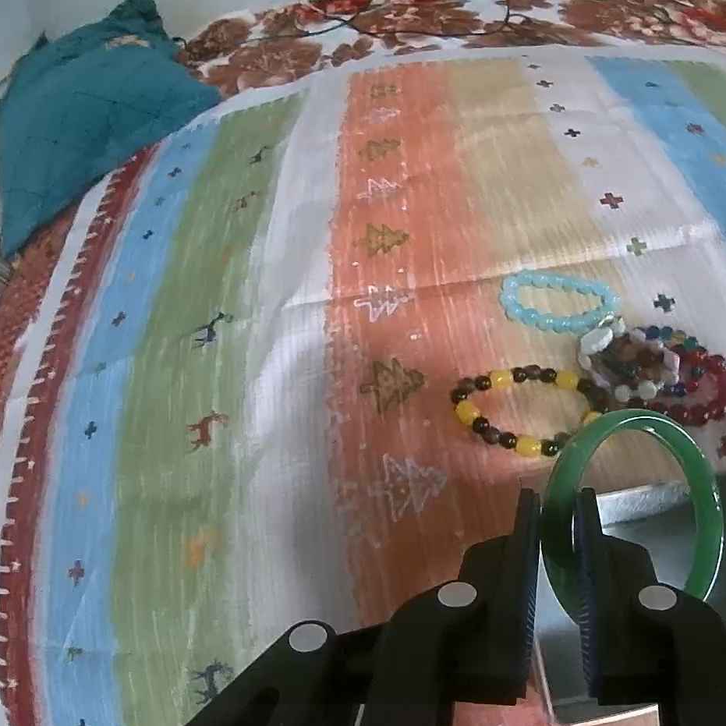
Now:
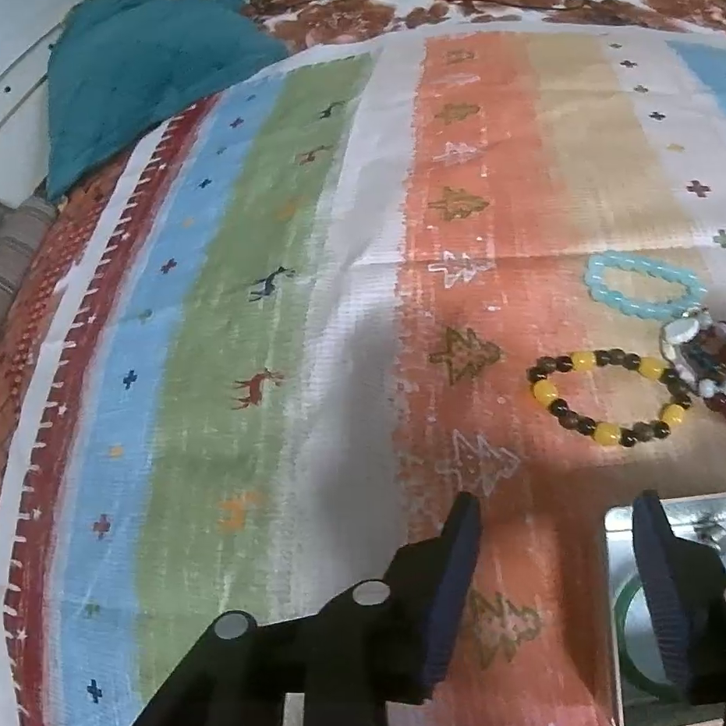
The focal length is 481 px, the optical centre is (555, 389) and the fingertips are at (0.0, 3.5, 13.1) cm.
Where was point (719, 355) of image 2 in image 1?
[635, 361]
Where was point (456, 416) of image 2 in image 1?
[385, 441]
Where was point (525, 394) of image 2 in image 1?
[449, 415]
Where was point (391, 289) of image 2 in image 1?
[320, 327]
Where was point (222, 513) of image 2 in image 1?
[183, 552]
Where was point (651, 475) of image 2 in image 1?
[574, 480]
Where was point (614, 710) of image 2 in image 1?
[548, 710]
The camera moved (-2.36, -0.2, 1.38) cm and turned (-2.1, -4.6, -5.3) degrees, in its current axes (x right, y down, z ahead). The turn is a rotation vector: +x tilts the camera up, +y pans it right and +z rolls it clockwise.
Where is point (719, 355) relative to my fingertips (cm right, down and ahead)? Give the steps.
Same point in image 1: (635, 361)
Lens distortion: too large to triangulate
Depth ~ 28.2 cm
Right of the camera ~ 10.0 cm
Down from the camera ~ -2.0 cm
Offset = (right, down, depth) - fingertips = (10.0, -2.0, 28.2) - (0.0, 3.5, 13.1) = (10.0, -5.5, 15.1) cm
Is that point where the fingertips would close? no
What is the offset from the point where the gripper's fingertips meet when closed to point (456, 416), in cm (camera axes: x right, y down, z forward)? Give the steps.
Same point in image 1: (385, 441)
Lens distortion: too large to triangulate
Depth ~ 25.1 cm
Right of the camera = (x - centre x) * depth / focal length = (456 - 555) * 25.1 / 481 = -5.2 cm
Down from the camera = (y - centre y) * depth / focal length = (416 - 389) * 25.1 / 481 = 1.4 cm
Offset = (right, down, depth) - fingertips = (-5.2, 1.4, 25.1) - (0.0, 3.5, 13.1) = (-5.2, -2.1, 12.0) cm
Is that point where the fingertips would close? no
